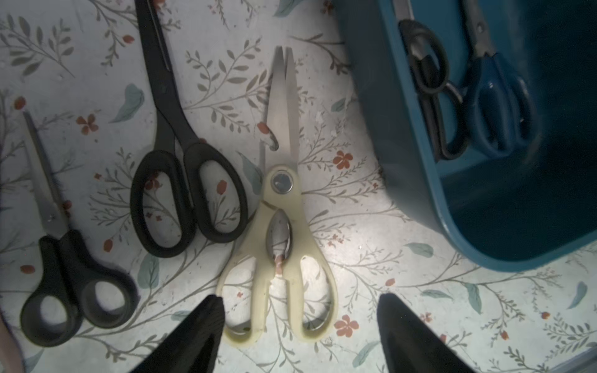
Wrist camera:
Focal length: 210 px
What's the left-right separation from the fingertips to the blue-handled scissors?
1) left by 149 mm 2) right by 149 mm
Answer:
2) right by 149 mm
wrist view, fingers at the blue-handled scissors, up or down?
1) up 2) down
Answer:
1) up
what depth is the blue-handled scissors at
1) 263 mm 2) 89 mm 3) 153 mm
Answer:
3) 153 mm
